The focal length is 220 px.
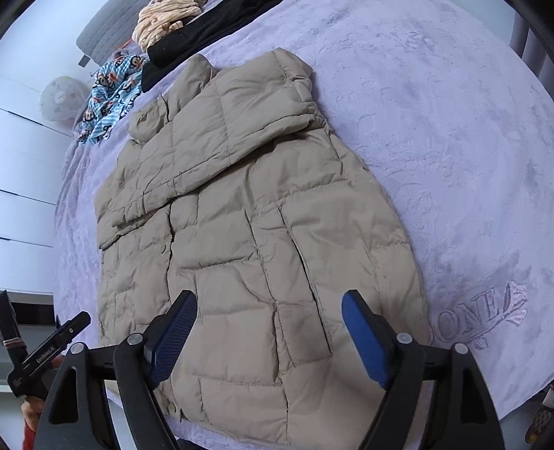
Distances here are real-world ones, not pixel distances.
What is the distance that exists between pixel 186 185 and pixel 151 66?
0.586 m

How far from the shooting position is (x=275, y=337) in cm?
17.8

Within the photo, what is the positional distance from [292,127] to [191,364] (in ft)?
0.906

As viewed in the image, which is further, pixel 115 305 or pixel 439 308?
pixel 115 305

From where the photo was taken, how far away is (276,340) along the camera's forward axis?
0.176 meters

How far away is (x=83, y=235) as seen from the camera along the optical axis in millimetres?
510

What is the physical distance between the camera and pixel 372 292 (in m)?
0.157

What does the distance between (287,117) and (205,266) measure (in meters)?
0.183

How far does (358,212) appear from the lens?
179mm

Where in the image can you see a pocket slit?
(309, 278)

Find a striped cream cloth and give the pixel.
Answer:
(165,21)

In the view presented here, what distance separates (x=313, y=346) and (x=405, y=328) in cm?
7.5

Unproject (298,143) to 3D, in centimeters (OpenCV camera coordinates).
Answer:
(2.2, -8.1, 21.4)

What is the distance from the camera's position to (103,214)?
408mm

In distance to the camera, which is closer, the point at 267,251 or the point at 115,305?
the point at 267,251

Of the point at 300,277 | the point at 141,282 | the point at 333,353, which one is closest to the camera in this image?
the point at 333,353

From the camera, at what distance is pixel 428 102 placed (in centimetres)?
19.6

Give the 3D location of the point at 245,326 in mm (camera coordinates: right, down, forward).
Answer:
(-28, 94, 192)

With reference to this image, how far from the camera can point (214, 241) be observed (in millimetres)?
242
